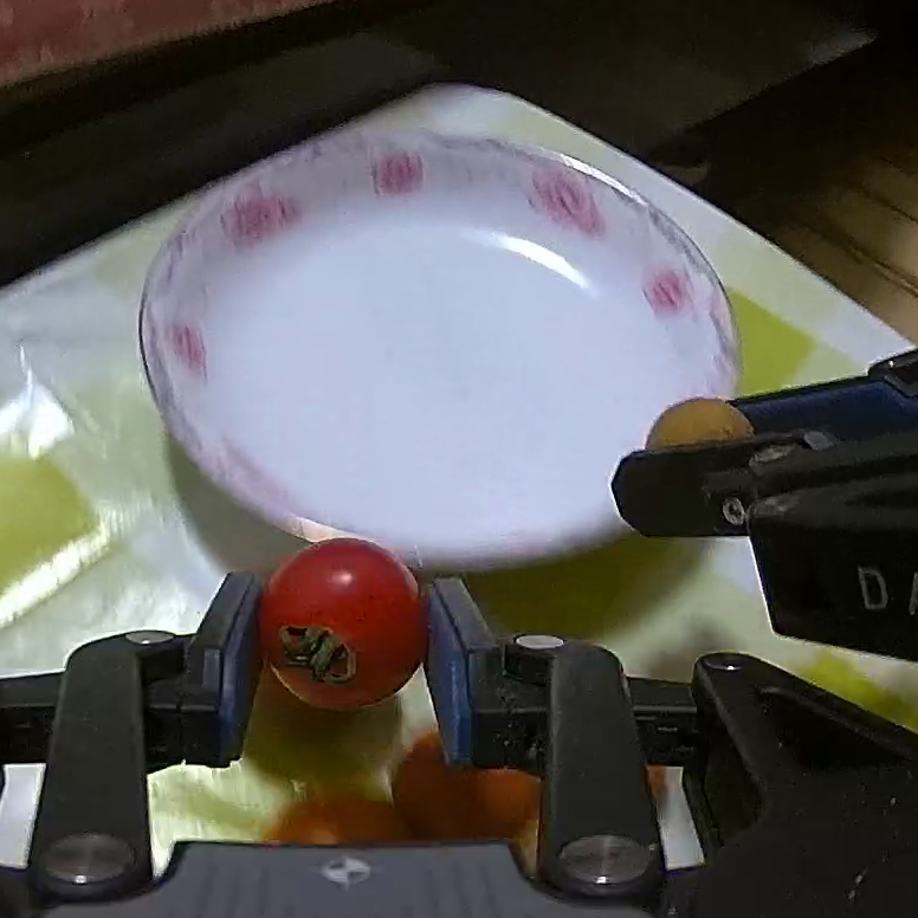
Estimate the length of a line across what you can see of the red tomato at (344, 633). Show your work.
True size ≈ 2.9 cm
Endpoints: (325, 542), (360, 706)
Size in the image = √((360 − 325)² + (706 − 542)²) = 168 px
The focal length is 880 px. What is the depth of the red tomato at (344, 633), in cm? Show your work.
Distance from the camera = focal length × true size ÷ size in the image = 880 × 2.9 ÷ 168 = 15.2 cm
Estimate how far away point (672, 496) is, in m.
0.163
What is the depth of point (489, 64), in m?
0.418
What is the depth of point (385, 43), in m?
0.368
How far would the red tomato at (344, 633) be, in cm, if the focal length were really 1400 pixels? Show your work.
Distance from the camera = focal length × true size ÷ size in the image = 1400 × 2.9 ÷ 168 = 24.2 cm
